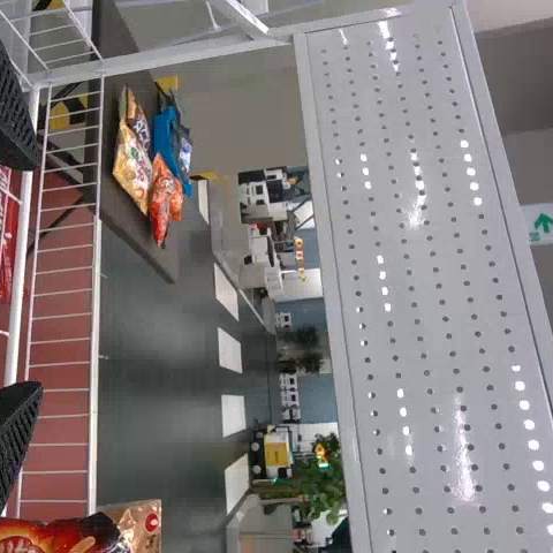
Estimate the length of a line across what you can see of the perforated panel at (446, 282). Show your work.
Physical size ≈ 18.8 cm
Edge pixels: (326, 296), (536, 272)
Size in the image = √((536 - 326)² + (296 - 272)²) = 211 px
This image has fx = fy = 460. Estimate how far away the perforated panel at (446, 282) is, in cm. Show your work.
Depth = focal length × physical size / size in the image = 460 × 18.8 / 211 = 41.0 cm
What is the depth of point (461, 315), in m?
0.413
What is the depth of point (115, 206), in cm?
128.3
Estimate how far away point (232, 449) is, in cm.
565.7
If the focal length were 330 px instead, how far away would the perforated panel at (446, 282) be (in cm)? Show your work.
Depth = focal length × physical size / size in the image = 330 × 18.8 / 211 = 29.4 cm
